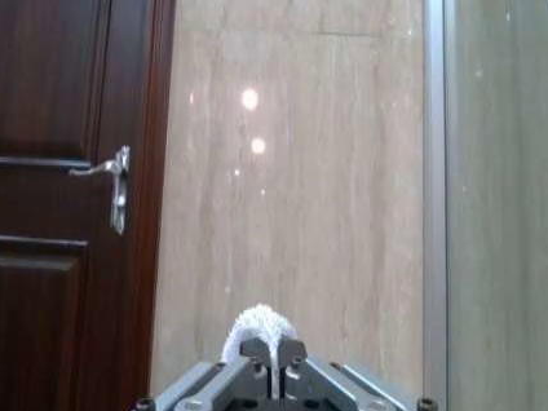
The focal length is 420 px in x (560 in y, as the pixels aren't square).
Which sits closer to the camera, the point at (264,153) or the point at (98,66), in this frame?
point at (264,153)
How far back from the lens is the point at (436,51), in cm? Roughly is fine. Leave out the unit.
84
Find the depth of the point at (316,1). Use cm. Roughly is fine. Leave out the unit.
89
